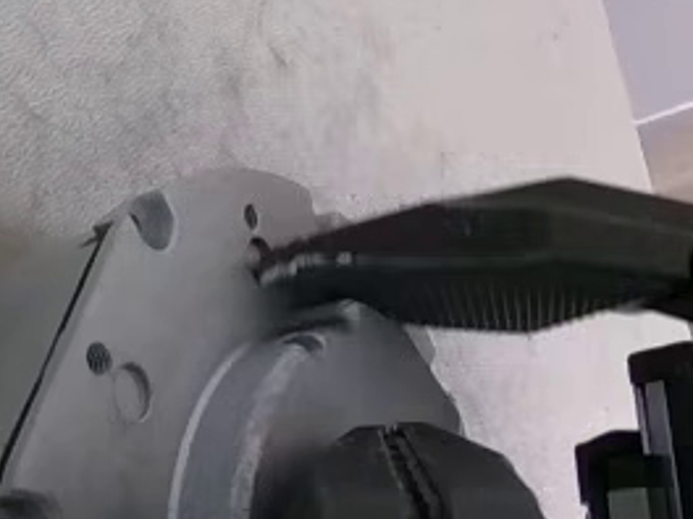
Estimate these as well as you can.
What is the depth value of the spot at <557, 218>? It's roughly 0.129 metres from the lens.
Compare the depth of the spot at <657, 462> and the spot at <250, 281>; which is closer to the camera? Looks like the spot at <250, 281>.
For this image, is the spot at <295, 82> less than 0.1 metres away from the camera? No.
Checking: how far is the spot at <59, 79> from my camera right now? Roughly 0.145 metres.
